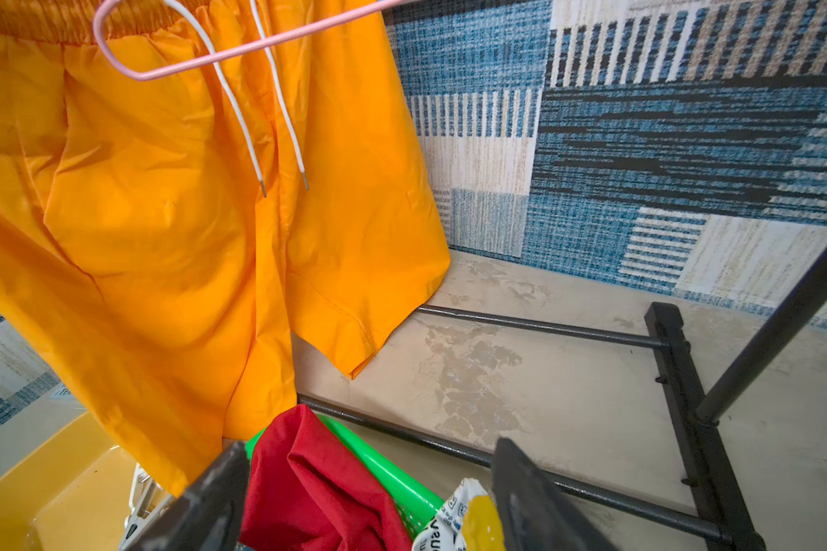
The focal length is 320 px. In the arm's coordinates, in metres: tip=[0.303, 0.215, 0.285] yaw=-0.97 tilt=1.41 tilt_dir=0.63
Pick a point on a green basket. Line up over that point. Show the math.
Green basket: at (418, 503)
Where the gripper would land: below the picture
Gap right in the picture ≈ 0.006 m
Gap up in the picture ≈ 0.057 m
Picture right, in the arm's axes = (cos(yaw), sin(yaw)) = (cos(-0.97), sin(-0.97)) = (0.565, -0.825)
Picture up, in the arm's axes = (-sin(yaw), cos(yaw)) = (0.825, 0.565)
Move = gap right × picture right + gap up × picture up = 0.006 × (0.565, -0.825) + 0.057 × (0.825, 0.565) = (0.050, 0.027) m
Target = tip + move = (0.303, 0.215) + (0.050, 0.027) = (0.353, 0.242) m
Length of the move = √(0.050² + 0.027²) = 0.057 m
Lined up before the move (within 0.02 m)? 0.057 ≥ 0.02, so no
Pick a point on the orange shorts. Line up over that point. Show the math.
Orange shorts: at (91, 203)
Where the gripper would land: below the picture
Gap right in the picture ≈ -0.234 m
Gap up in the picture ≈ 0.205 m
Picture right, in the arm's axes = (cos(yaw), sin(yaw)) = (cos(-0.97), sin(-0.97)) = (0.565, -0.825)
Picture up, in the arm's axes = (-sin(yaw), cos(yaw)) = (0.825, 0.565)
Move = gap right × picture right + gap up × picture up = -0.234 × (0.565, -0.825) + 0.205 × (0.825, 0.565) = (0.037, 0.309) m
Target = tip + move = (0.303, 0.215) + (0.037, 0.309) = (0.340, 0.524) m
Length of the move = √(0.037² + 0.309²) = 0.311 m
Lined up before the move (within 0.02 m)? 0.311 ≥ 0.02, so no
